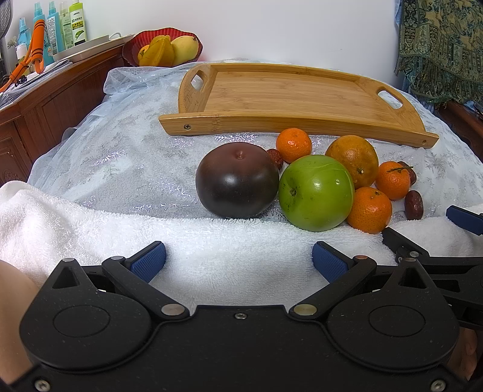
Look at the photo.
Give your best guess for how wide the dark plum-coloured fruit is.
6.3cm
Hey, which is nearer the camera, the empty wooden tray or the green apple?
The green apple
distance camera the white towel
15.9cm
